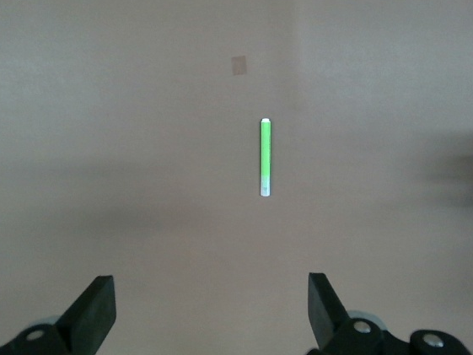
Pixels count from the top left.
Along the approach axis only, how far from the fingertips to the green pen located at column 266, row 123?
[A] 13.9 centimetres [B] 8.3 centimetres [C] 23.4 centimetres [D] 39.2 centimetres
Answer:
[D]
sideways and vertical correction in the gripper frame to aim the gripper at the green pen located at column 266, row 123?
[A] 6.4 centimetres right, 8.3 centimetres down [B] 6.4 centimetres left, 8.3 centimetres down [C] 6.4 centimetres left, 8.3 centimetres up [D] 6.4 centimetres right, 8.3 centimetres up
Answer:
[D]
